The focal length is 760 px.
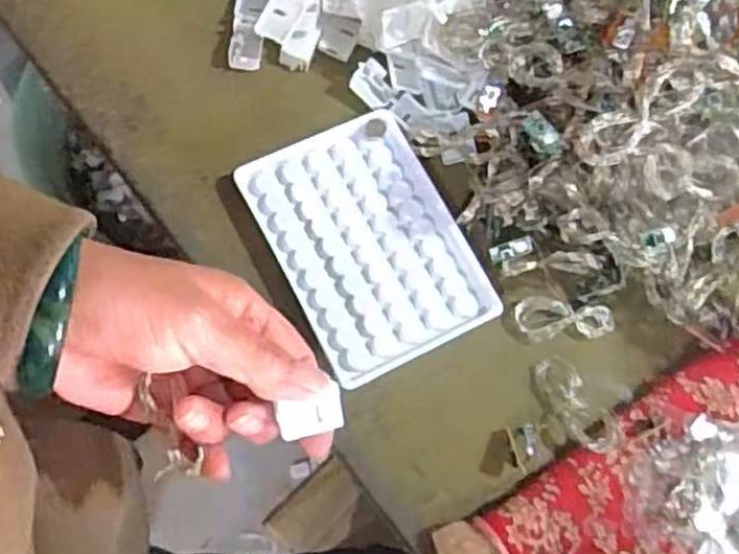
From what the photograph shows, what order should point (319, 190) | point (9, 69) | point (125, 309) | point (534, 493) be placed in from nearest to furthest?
point (125, 309) → point (534, 493) → point (319, 190) → point (9, 69)

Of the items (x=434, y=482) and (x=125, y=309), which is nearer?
(x=125, y=309)

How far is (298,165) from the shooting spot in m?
0.402

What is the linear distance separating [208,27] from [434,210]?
168 millimetres

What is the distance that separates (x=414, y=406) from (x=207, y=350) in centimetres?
13.4

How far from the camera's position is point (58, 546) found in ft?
1.172

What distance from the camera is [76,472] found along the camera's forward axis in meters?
0.380

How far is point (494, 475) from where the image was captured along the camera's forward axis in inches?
14.80

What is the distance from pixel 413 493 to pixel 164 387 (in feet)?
0.432

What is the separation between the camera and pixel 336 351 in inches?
14.84

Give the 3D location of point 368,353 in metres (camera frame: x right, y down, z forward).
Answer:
(-0.001, 0.038, 0.377)

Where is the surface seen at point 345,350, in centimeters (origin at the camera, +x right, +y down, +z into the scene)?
(-1.2, 3.7, 37.7)

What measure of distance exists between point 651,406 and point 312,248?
0.188 metres

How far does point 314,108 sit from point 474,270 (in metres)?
0.127

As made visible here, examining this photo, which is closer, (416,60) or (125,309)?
(125,309)

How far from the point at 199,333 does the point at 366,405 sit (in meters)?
0.122

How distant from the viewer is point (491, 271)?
0.404 meters

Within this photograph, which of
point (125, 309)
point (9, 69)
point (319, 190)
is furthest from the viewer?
point (9, 69)

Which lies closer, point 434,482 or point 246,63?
point 434,482

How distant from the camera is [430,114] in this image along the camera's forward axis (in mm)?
426

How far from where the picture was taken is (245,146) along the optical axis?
408 mm

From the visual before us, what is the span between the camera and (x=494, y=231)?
0.407m

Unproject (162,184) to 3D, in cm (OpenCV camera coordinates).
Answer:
(-11.0, -4.9, 39.5)
